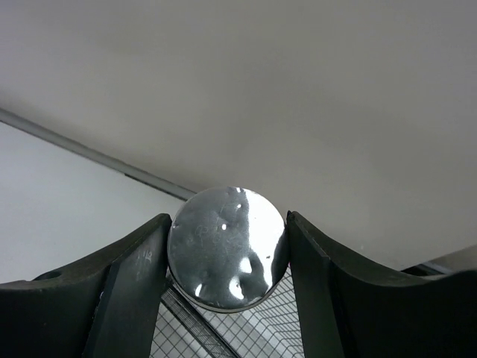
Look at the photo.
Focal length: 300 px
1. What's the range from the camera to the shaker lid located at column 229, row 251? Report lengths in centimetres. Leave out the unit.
13.5
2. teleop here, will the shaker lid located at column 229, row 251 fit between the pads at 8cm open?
yep
